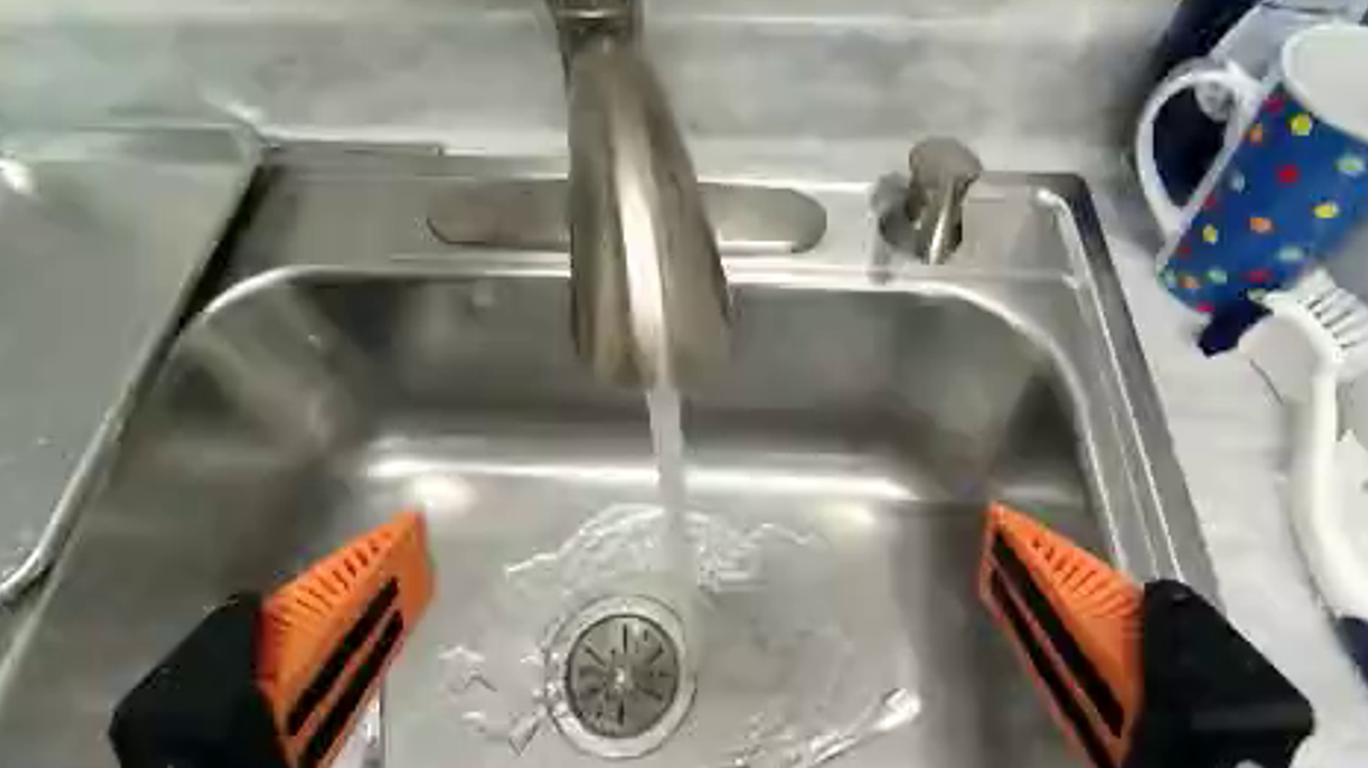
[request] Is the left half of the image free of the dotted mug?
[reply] Yes.
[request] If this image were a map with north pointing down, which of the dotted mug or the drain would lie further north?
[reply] The drain.
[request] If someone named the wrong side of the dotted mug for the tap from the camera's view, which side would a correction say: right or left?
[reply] Left.
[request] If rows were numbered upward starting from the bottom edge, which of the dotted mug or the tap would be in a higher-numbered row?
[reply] The dotted mug.
